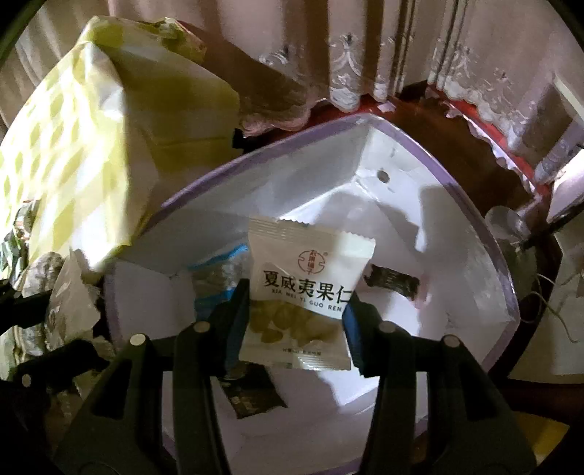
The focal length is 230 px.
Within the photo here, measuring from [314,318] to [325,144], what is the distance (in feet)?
0.53

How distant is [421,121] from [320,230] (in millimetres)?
1336

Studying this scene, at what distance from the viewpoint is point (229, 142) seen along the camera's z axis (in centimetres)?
39.9

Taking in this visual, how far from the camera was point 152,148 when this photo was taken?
29.2 cm

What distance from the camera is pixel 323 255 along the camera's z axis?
0.10 metres

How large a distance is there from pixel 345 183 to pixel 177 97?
281 millimetres

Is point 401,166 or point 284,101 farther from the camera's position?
point 284,101

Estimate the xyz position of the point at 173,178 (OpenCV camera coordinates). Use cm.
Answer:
(-21.5, -8.6, 34.6)

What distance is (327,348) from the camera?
9.4 centimetres

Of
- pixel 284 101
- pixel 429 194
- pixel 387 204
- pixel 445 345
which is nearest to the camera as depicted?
pixel 445 345

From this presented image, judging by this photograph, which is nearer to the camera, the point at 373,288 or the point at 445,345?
the point at 445,345

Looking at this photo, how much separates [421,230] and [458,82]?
4.225ft

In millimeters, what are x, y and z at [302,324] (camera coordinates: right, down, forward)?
(3, 44, 95)

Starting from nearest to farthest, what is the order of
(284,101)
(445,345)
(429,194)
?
(445,345)
(429,194)
(284,101)

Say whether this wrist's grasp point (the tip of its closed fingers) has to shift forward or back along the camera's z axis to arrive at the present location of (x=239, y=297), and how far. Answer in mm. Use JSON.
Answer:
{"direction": "back", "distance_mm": 32}

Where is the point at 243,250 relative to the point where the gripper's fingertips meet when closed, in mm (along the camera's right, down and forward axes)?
(-63, -9, 132)

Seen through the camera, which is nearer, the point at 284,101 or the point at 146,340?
the point at 146,340

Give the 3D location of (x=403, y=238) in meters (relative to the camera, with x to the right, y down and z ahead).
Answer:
(0.132, 0.013, 0.253)

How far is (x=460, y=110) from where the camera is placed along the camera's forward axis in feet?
3.37

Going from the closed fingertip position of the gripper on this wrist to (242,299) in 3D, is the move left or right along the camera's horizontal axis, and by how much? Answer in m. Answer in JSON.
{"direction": "left", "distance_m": 0.026}

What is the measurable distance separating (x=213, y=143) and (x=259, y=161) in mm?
244

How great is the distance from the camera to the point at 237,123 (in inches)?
15.03

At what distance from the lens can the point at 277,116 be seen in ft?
2.51

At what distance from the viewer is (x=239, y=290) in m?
0.10

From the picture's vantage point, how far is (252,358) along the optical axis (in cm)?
9.4

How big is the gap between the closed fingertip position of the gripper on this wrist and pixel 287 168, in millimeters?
125

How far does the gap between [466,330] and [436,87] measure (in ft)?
4.75
